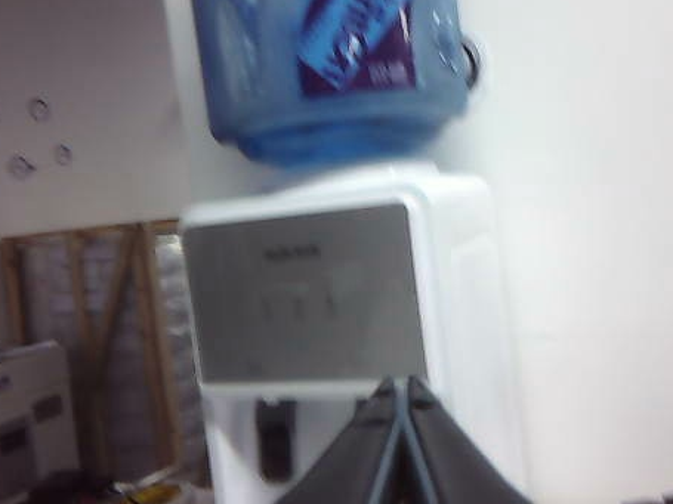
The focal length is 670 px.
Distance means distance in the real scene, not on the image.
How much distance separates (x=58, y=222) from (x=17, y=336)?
478 mm

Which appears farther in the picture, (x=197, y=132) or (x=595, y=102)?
(x=197, y=132)

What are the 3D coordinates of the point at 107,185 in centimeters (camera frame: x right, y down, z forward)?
(-101.3, -29.8, 307.4)

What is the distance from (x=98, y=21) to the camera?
3.098m

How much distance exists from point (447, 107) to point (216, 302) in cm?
30.2

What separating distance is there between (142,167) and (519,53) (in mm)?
2757

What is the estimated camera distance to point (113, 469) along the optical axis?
2671 mm

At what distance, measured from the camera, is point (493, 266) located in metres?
0.737

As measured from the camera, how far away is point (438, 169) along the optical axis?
0.798 metres

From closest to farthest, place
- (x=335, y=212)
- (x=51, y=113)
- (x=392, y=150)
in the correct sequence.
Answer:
1. (x=335, y=212)
2. (x=392, y=150)
3. (x=51, y=113)

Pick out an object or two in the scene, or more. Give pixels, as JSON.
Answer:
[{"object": "water dispenser", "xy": [308, 294]}]

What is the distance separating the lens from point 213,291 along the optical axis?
63.6 centimetres

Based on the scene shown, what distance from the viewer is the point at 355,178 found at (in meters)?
0.633

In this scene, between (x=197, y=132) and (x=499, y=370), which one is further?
(x=197, y=132)

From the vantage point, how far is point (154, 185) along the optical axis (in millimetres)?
3321

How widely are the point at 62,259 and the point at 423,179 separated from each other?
2237mm

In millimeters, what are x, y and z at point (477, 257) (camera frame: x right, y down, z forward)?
(143, 6, 676)

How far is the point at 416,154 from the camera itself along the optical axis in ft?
2.352
